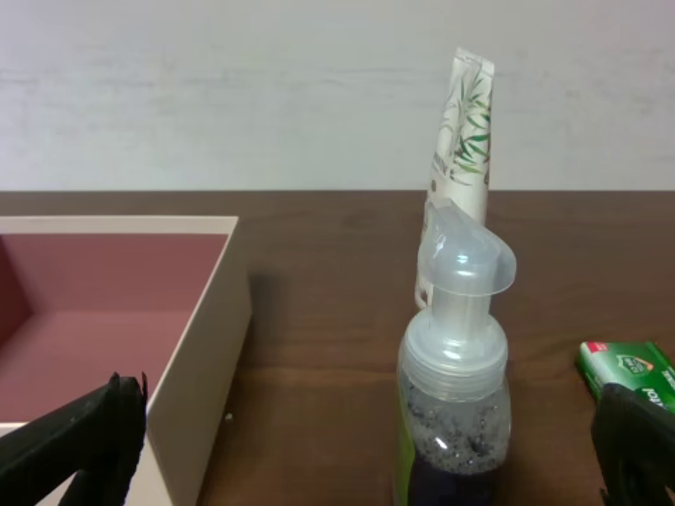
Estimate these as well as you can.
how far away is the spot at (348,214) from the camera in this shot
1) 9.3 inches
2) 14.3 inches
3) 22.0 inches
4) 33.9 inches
3)
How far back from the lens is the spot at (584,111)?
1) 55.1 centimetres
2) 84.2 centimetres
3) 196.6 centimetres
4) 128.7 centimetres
1)
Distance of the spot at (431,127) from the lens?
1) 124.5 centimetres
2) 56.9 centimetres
2)
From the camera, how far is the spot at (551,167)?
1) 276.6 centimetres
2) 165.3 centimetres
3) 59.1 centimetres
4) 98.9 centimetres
3)
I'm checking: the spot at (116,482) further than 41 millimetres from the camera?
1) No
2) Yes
2)
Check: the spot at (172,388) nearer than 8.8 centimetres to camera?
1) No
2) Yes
1)
